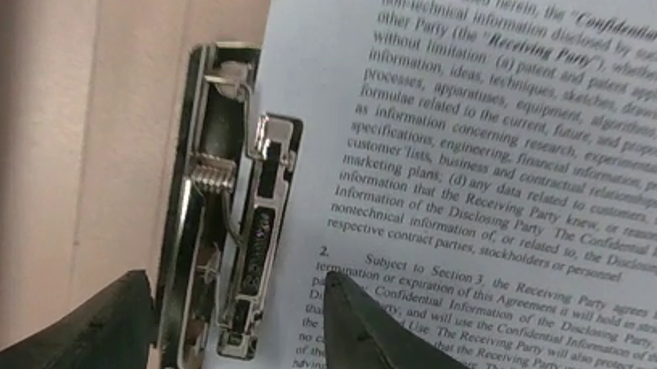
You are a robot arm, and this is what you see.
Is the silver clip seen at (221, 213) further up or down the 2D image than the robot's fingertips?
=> up
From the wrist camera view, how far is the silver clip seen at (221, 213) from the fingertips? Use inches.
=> 0.8
